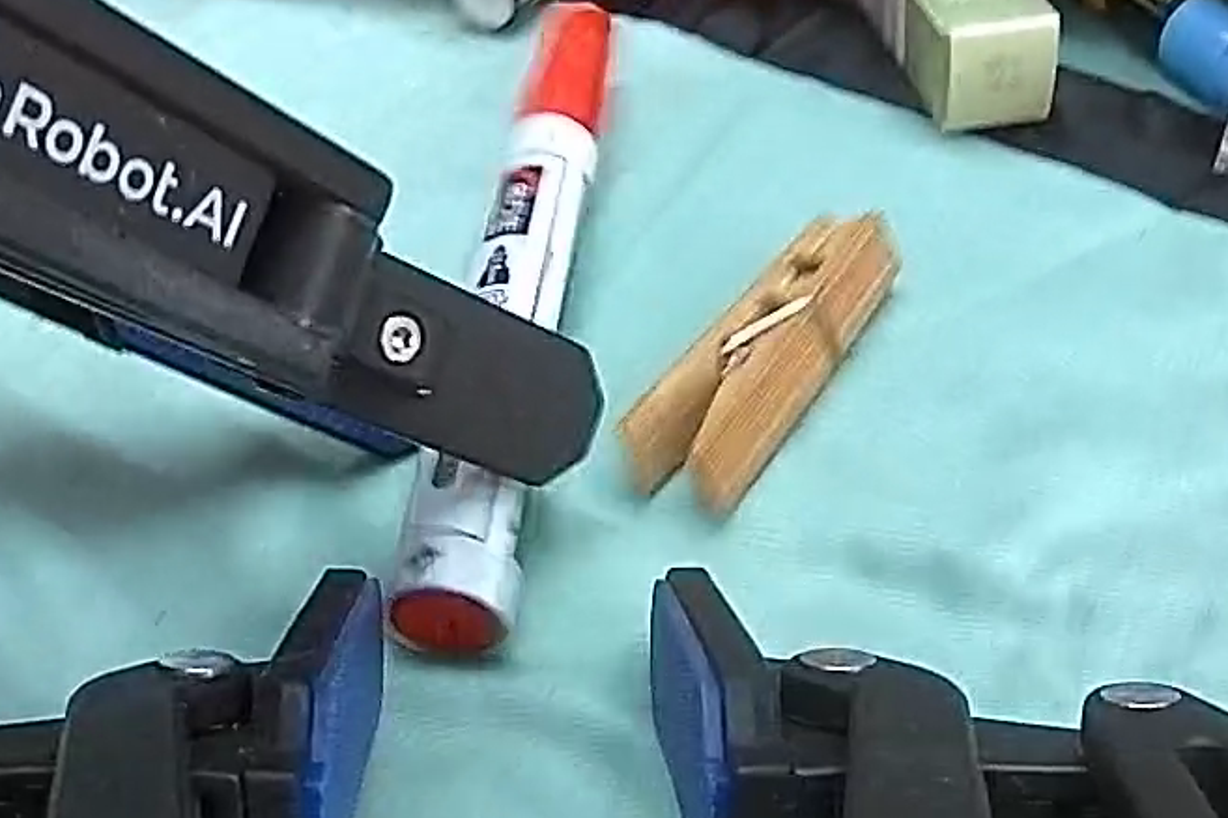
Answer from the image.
Operator: Check whether the wooden clothespin @ (761, 357) measures more than 1.4 inches from side to side.
Robot: no
Operator: Depth of the wooden clothespin @ (761, 357) from the viewer (inches)? A rough figure will do.
Robot: around 8 inches
